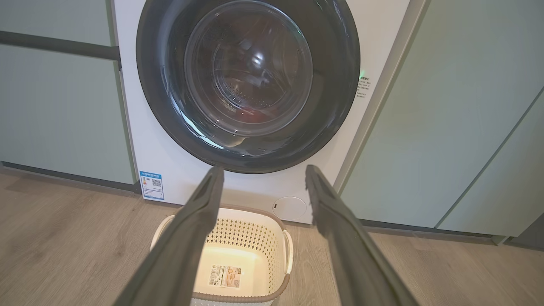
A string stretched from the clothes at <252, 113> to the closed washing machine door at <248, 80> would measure 86 mm.
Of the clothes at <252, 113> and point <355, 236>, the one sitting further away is the clothes at <252, 113>.
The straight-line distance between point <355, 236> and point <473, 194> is 922 mm.
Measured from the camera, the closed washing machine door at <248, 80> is 526 mm away.
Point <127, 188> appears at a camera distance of 709 mm.
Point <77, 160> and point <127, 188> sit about 170 mm from each other.
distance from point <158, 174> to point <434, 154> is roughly 844 mm
